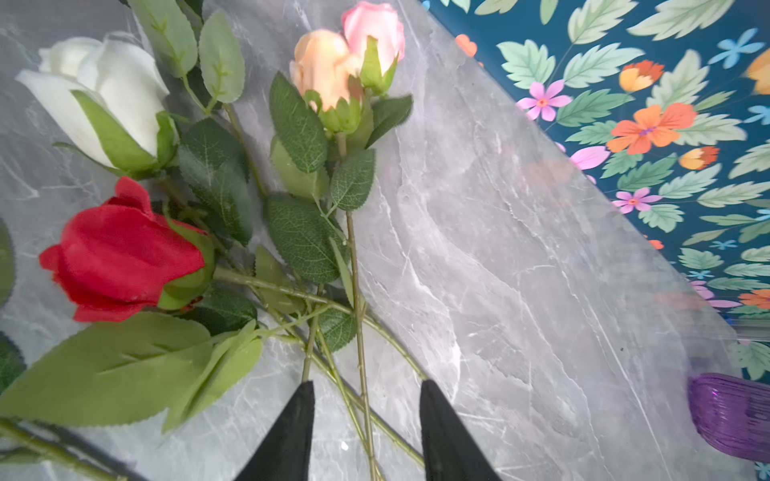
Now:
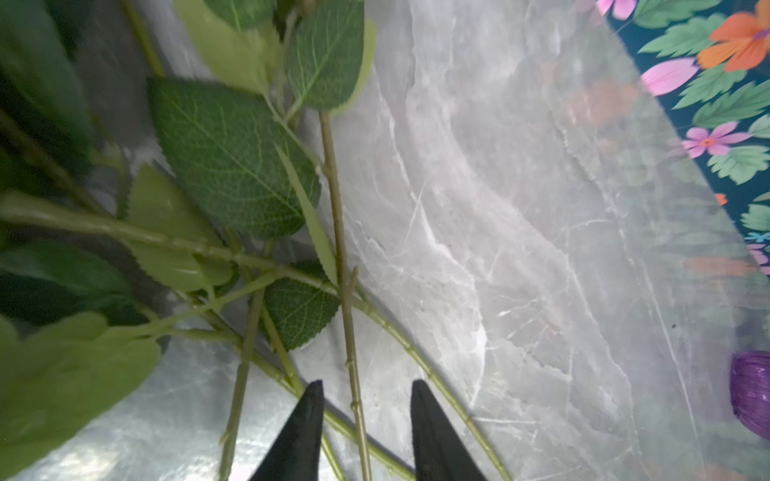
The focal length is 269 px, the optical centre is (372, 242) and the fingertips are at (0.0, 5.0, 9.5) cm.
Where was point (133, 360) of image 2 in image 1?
[250, 352]
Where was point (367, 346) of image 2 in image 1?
[376, 354]
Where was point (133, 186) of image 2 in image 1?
[256, 258]
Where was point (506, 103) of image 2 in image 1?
[464, 189]
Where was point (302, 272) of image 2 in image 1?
[341, 304]
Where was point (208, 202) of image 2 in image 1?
[293, 262]
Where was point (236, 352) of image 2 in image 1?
[302, 352]
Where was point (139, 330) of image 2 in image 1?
[257, 335]
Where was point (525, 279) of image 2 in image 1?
[487, 310]
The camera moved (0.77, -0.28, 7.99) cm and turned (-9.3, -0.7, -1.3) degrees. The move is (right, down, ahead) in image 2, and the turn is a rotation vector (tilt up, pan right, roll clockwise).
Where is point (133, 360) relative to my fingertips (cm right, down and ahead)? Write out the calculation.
In image 1: (250, 352)
Lens distortion: small
Corrected for the turn = (250, 352) rotated by (9.3, 0.7, 1.3) degrees = (258, 301)
Parallax in x = 258 - 133 = 125 px
Pixels from centre = 258 - 372 = -114 px
Depth = (focal length · move right - pixels from centre · move ahead) / parallax = (269 · 0.77 - (-114) · 7.99) / 125 = (207.13 - (-910.86)) / 125 = 1117.99 / 125 = 8.9 cm
Right of the camera ≈ -7.9 cm
Down from the camera ≈ 3.7 cm
Offset = (right, down, depth) - fingertips = (-7.9, 3.7, 8.9) - (0.0, 5.0, 9.5) = (-7.9, -1.3, -0.6) cm
Between the fingers? no
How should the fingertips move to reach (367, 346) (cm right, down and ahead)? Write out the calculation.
In image 1: (376, 354)
Lens distortion: small, but non-square pixels can throw off triangulation
Estimated depth ≈ 13.4 cm
Right of the camera ≈ -0.3 cm
Down from the camera ≈ 4.9 cm
Offset = (right, down, depth) - fingertips = (-0.3, 4.9, 13.4) - (0.0, 5.0, 9.5) = (-0.3, -0.1, 3.9) cm
Between the fingers? no
